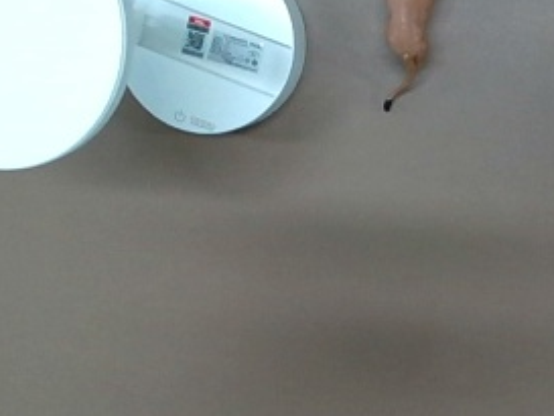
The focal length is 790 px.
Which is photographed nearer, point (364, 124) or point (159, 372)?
point (364, 124)

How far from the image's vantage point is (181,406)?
607 millimetres

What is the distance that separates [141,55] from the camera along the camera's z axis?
52.2cm

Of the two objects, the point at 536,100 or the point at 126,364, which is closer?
the point at 536,100

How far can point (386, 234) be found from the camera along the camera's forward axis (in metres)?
0.543

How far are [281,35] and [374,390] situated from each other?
0.260 metres

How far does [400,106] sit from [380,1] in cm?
7.1

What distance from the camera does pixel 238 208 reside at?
22.23 inches

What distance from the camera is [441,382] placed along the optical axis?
0.555m

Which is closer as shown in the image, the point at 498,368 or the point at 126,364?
the point at 498,368

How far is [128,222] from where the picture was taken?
23.08 inches

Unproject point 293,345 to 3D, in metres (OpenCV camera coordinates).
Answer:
(0.013, 0.099, 0.576)

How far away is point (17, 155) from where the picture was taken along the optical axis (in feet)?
1.133

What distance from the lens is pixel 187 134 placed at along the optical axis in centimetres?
56.2

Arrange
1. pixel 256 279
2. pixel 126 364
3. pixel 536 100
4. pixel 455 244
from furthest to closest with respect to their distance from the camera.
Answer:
pixel 126 364 → pixel 256 279 → pixel 455 244 → pixel 536 100

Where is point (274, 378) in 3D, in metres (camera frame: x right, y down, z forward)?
(0.000, 0.124, 0.584)

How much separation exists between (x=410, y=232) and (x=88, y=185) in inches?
9.14

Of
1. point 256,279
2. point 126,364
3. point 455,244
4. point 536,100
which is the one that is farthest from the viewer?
point 126,364

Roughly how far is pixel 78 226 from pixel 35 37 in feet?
0.918

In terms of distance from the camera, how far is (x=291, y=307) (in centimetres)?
57.0

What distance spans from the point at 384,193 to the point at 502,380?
158 mm

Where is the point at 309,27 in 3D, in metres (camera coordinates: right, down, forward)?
(0.023, -0.121, 0.527)

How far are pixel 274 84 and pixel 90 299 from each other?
0.219 meters
